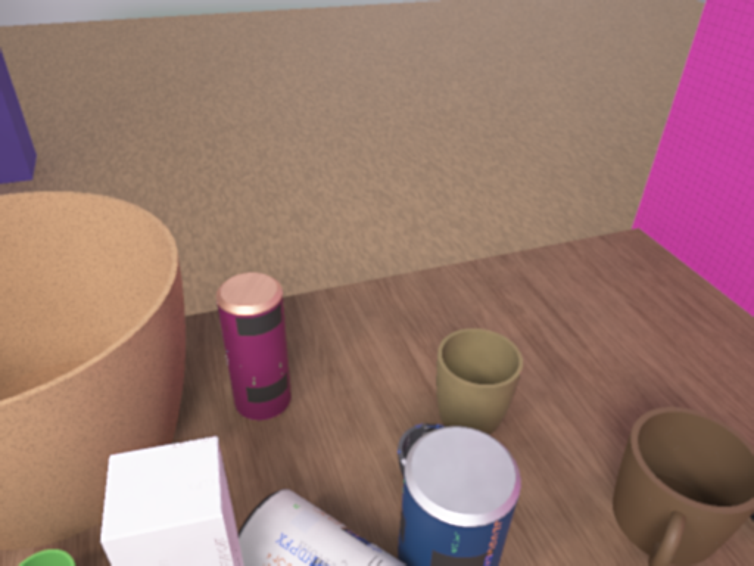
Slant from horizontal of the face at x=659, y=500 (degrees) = 88
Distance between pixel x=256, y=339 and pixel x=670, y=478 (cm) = 36.2
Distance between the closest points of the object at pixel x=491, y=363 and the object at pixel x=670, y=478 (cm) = 9.5
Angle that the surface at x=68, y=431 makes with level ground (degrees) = 85
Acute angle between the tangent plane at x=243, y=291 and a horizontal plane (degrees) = 0
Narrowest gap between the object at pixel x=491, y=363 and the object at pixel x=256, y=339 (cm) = 13.1
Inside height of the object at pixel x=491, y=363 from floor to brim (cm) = 7.1
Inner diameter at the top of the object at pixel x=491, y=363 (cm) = 6.6
